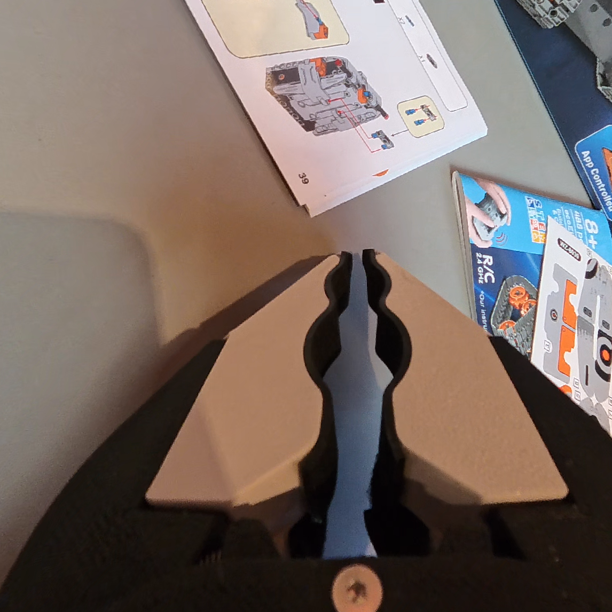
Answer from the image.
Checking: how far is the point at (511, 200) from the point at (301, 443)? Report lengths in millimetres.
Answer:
180 mm.
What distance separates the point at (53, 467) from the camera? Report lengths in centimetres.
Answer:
11.1 cm.
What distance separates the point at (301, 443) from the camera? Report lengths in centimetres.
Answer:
7.4 cm.
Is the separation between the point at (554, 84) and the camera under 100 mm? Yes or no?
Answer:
No.
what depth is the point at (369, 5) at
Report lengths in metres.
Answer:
0.191 m.
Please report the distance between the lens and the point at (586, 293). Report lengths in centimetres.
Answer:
21.3 cm.
